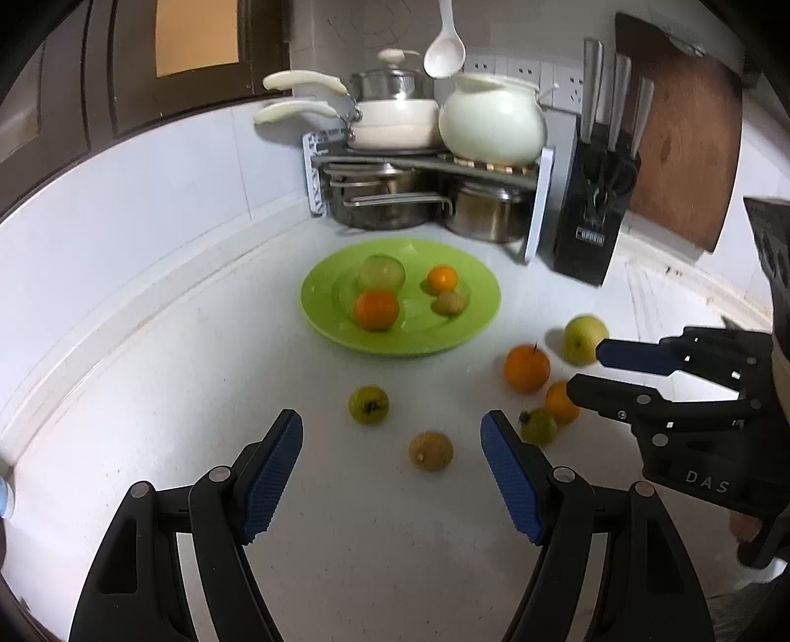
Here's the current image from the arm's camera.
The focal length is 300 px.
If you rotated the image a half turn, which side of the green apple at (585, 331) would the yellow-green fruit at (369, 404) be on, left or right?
right
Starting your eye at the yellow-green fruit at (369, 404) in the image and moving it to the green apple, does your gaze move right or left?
right
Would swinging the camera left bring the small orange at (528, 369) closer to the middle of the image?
no
